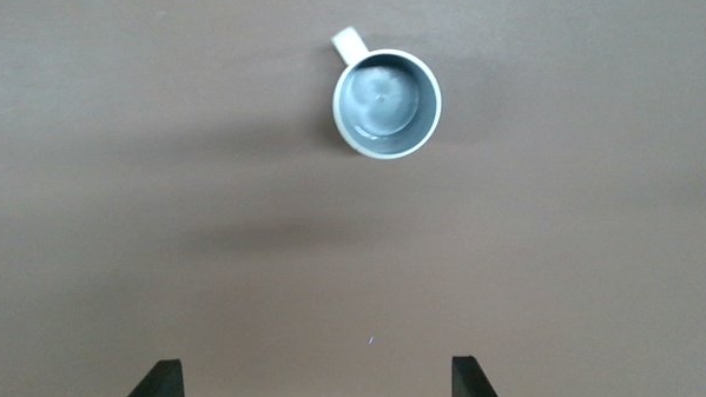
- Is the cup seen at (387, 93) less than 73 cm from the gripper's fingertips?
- Yes
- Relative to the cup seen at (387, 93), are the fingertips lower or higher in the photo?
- Lower
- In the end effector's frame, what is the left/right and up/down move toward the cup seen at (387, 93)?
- 4.9 cm right and 12.7 cm up
